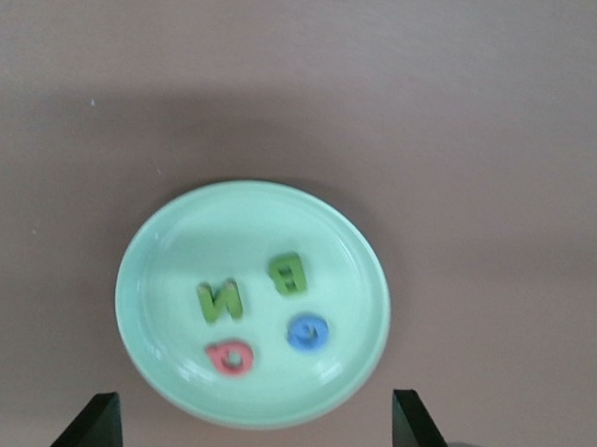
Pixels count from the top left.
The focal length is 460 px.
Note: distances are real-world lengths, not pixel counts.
distance the spot at x=546, y=195 and the spot at x=42, y=279 About 38.2cm
What is the true 3D distance from the spot at x=257, y=171 to the spot at x=589, y=137? About 22.9cm
How far does the spot at x=546, y=195 lie from the point of view of this shot? About 32.9cm
Checking: how far is the spot at x=589, y=137 from my camera right now? About 31.7cm
The spot at x=25, y=207 from the spot at x=146, y=70, distance? About 13.8cm
Looking at this photo, what's the depth of the spot at x=126, y=247? About 34.3cm
